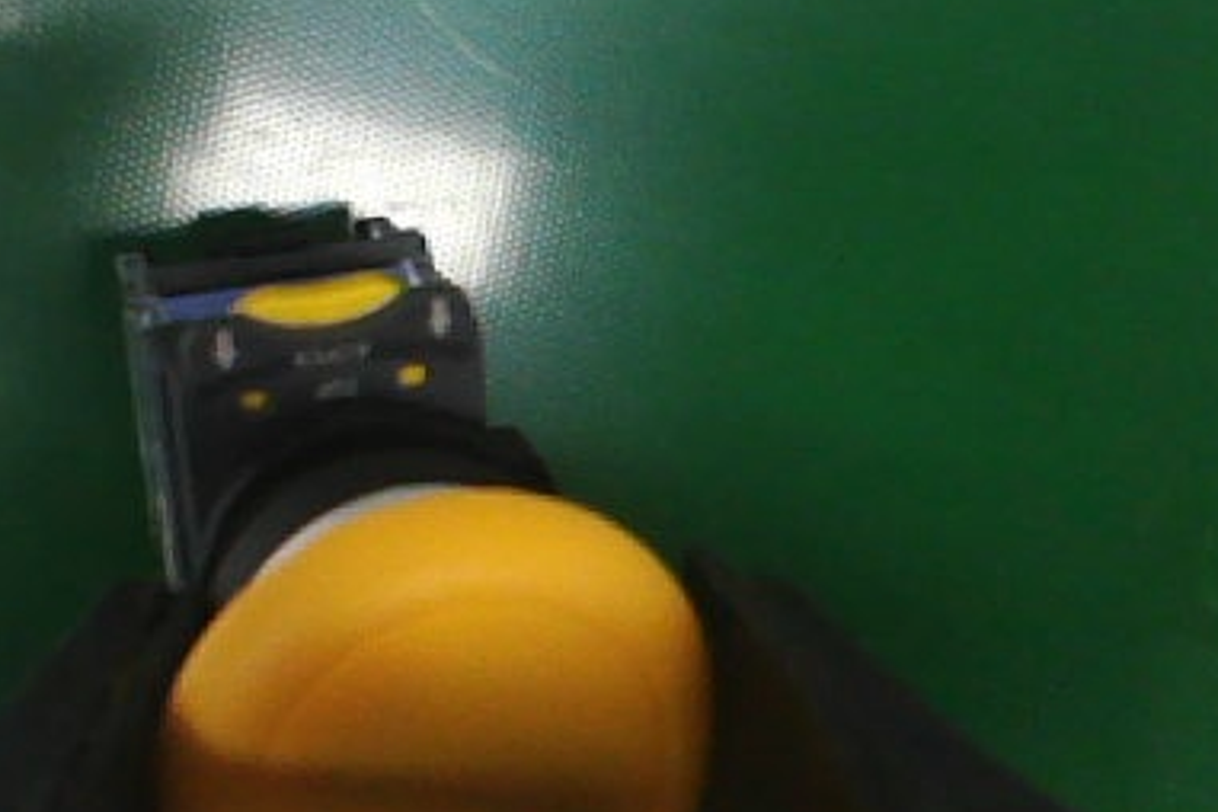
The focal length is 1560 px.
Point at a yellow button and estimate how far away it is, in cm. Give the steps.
Position in the image: (429, 756)
Endpoints: (161, 748), (704, 748)
Size in pixels = 704 - 161 = 543 px
Real size ≈ 3.9 cm
Depth = focal length · real size / size in pixels = 1560 · 3.9 / 543 = 11.2 cm
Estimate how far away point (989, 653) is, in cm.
20.7
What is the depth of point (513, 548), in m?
0.109
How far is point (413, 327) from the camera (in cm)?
14.5
